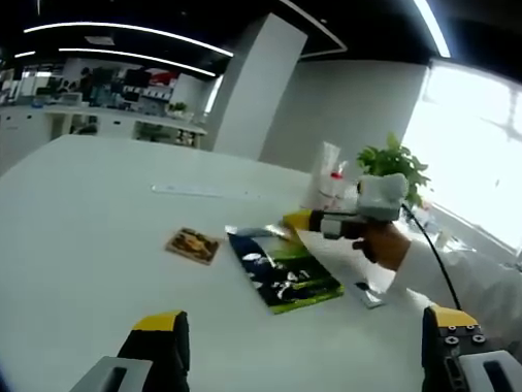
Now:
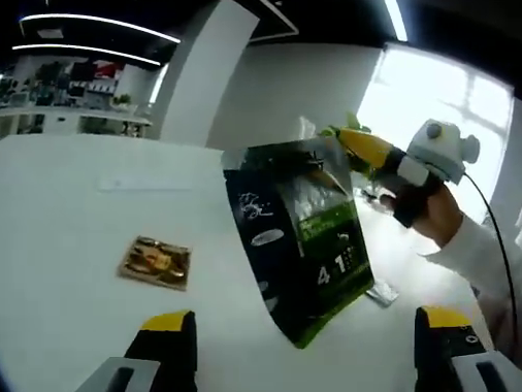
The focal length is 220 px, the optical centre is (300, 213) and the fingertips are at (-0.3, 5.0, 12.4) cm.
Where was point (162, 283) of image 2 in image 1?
[195, 258]
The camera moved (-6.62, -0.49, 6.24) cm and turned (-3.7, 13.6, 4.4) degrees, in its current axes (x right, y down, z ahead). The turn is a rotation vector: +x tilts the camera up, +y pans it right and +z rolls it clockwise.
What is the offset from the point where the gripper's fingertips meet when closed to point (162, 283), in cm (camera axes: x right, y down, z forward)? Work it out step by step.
In image 1: (195, 258)
Lens distortion: too large to triangulate
Depth ≈ 14.6 cm
Right of the camera ≈ -11.2 cm
Down from the camera ≈ 5.7 cm
From the fingertips = (right, down, depth) - fingertips = (-11.2, 5.7, 14.6) - (-0.3, 5.0, 12.4) = (-10.9, 0.7, 2.2) cm
Between the fingers? no
